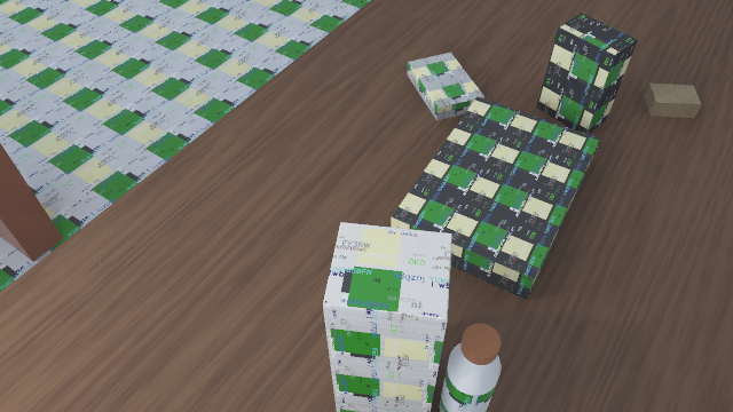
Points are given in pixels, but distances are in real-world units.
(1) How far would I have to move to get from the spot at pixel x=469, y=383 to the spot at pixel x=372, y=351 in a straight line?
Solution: 0.087 m
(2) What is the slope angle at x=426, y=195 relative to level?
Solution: 0°
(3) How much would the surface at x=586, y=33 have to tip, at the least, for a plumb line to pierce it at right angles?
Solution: 1°
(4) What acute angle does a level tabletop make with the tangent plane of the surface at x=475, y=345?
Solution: 0°
